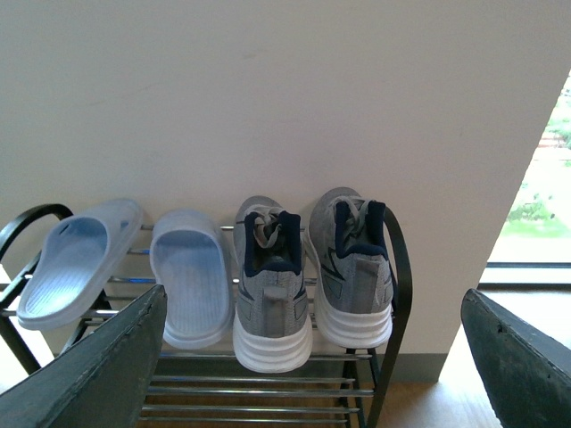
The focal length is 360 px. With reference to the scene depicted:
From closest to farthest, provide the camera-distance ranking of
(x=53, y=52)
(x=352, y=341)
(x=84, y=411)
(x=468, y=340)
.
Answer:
(x=84, y=411), (x=468, y=340), (x=352, y=341), (x=53, y=52)

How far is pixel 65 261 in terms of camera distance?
43.1cm

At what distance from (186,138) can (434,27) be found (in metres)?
0.36

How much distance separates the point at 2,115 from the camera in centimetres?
50.0

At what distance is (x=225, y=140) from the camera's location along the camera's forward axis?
0.52 m

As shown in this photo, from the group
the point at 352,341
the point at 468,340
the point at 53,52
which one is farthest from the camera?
the point at 53,52

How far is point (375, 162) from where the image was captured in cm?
53.3

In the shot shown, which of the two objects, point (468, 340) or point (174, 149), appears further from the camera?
point (174, 149)

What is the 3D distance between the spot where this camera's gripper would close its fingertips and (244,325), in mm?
296

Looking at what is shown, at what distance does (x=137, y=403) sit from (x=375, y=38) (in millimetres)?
476

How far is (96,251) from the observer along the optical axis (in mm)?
444

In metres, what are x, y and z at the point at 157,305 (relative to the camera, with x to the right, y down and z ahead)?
(-0.033, 0.023, 0.092)

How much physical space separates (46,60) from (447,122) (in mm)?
549

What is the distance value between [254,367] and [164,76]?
0.38m

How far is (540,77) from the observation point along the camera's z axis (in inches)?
18.42

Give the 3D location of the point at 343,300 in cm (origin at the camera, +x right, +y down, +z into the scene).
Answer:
(5.8, 8.2, 35.5)

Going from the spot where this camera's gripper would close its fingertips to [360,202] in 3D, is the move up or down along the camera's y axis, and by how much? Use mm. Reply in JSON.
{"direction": "up", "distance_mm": 41}

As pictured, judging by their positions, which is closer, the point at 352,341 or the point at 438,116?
the point at 352,341

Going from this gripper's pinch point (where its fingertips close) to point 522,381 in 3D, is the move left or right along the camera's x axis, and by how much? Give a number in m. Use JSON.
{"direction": "right", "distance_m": 0.043}

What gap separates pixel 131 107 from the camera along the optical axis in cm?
49.3

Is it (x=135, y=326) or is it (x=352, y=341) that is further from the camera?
(x=352, y=341)

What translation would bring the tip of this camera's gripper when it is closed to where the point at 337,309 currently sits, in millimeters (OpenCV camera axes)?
(45, 71, 261)

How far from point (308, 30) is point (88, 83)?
11.85 inches

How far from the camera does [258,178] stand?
1.793 ft

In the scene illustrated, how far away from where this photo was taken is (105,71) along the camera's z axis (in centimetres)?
46.8

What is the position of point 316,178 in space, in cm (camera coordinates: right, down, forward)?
(4.7, -6.1, 54.6)
